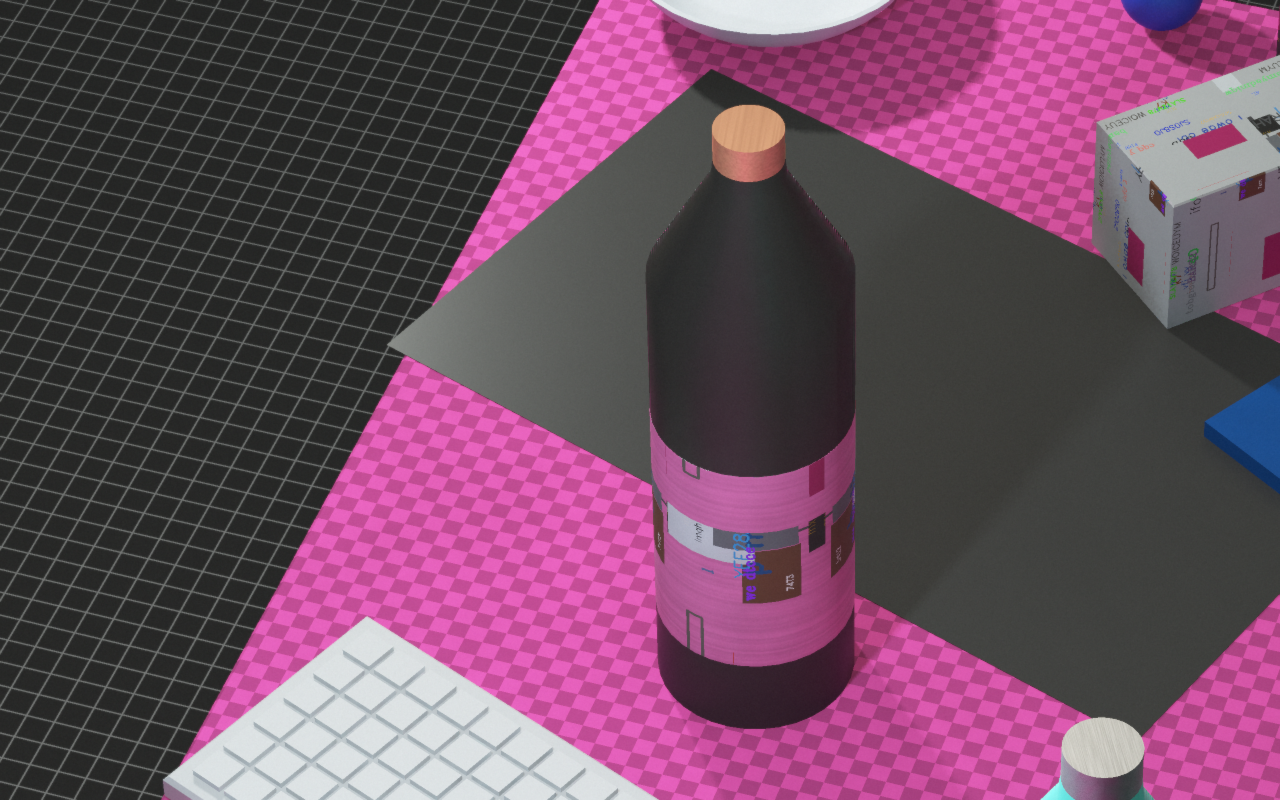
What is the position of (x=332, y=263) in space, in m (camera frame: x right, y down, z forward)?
(-0.223, -0.099, 4.075)

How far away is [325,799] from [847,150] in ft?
1.638

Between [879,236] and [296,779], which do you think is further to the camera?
[879,236]

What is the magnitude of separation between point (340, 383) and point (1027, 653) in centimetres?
153.1

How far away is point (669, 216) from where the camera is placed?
2.726m

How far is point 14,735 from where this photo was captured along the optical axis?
3.741 meters

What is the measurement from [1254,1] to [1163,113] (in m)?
1.637

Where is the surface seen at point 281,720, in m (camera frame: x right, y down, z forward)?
(-0.157, 0.141, 2.465)

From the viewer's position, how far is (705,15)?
9.286 feet

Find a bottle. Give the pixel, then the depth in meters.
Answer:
(752, 439), 2.356 meters

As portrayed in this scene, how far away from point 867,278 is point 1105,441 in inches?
6.20

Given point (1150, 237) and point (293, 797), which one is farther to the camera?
point (1150, 237)

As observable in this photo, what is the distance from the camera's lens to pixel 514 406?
2.631 meters

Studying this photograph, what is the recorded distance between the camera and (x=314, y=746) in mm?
2453

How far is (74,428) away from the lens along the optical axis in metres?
3.955

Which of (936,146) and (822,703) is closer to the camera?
(822,703)

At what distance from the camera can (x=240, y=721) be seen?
8.100ft

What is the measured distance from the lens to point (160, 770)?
371.4 cm
